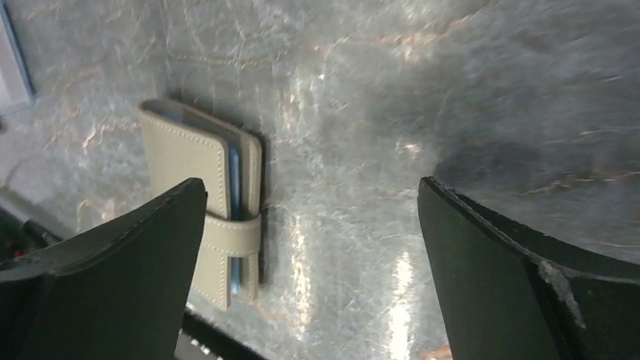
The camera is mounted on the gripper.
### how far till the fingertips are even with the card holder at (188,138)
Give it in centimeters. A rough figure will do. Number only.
4

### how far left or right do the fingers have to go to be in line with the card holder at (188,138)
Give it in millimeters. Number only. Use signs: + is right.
-59

